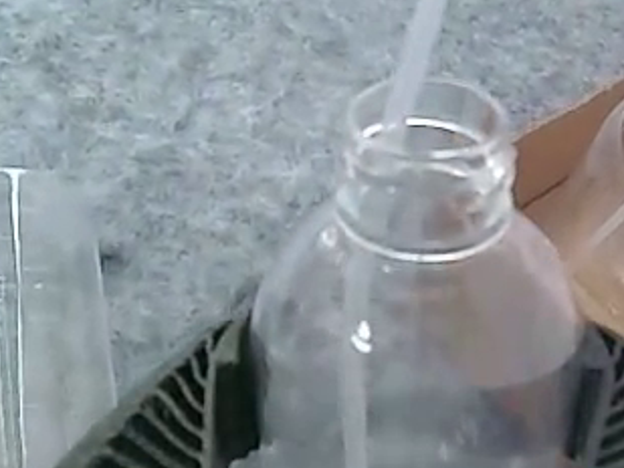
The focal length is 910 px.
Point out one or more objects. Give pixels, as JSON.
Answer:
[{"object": "clear bottle", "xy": [421, 180]}]

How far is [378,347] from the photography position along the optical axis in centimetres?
11.5

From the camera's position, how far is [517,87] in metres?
0.33

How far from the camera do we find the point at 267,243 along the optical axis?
0.870 feet

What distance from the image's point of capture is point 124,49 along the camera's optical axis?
0.30 metres

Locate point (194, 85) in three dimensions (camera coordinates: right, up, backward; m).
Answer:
(-0.037, 0.047, -0.293)

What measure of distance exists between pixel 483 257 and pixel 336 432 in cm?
3.1

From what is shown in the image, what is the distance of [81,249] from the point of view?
0.827ft

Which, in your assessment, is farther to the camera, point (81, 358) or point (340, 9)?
point (340, 9)

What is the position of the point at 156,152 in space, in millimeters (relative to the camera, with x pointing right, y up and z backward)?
(-45, 24, -275)

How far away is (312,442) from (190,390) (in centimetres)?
2.1

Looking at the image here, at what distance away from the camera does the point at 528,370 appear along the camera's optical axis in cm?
11.5

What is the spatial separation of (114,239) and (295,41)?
10.2 centimetres

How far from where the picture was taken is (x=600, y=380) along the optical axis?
0.11 m

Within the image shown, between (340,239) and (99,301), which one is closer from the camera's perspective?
(340,239)

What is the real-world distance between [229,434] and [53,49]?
0.666 ft

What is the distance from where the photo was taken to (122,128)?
278mm

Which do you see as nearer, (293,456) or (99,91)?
(293,456)
